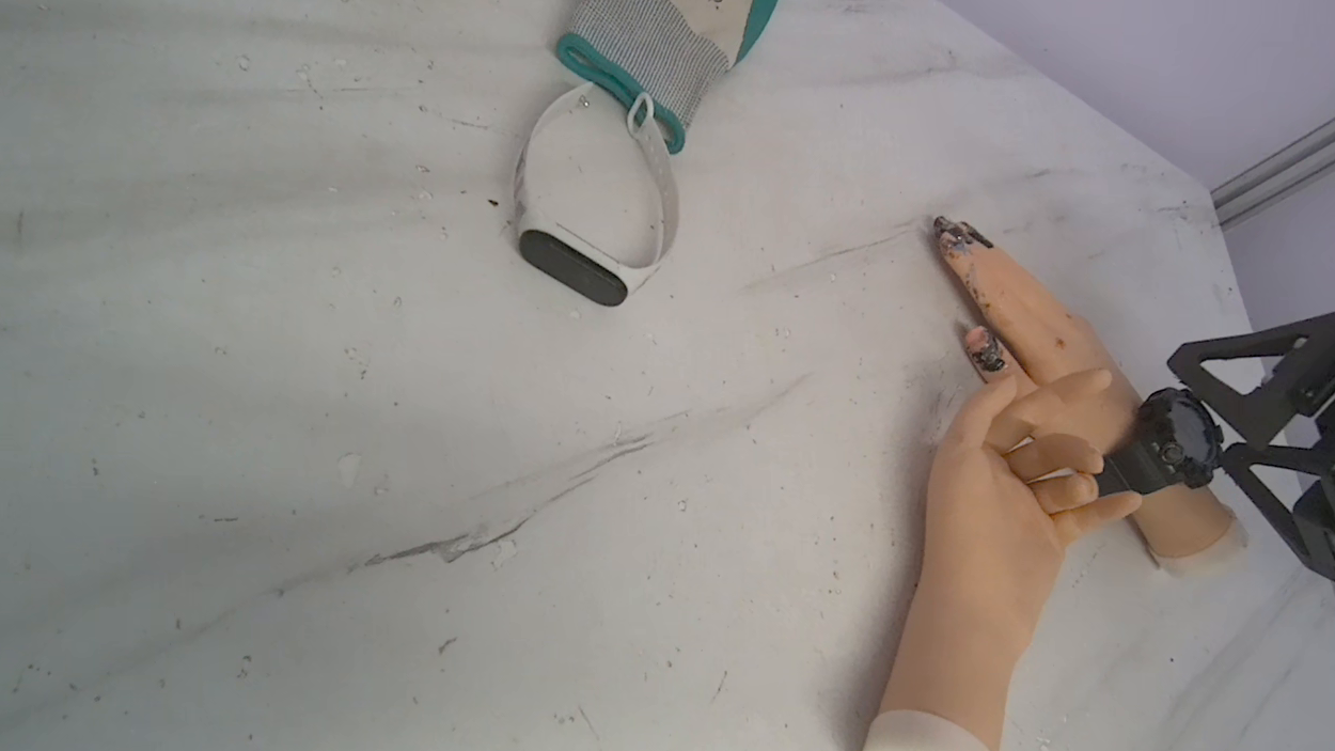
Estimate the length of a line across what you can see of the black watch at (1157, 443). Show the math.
Physical size ≈ 5.1 cm
Edge pixels: (1151, 394), (1163, 487)
Size in the image = √((1163 − 1151)² + (487 − 394)²) = 94 px
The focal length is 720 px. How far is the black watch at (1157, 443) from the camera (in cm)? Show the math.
Depth = focal length × physical size ÷ size in the image = 720 × 5.1 ÷ 94 = 39.1 cm
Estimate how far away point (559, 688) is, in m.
0.24
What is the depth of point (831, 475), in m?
0.34
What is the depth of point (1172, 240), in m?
0.64
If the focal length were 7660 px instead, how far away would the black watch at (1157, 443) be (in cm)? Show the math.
Depth = focal length × physical size ÷ size in the image = 7660 × 5.1 ÷ 94 = 415.6 cm
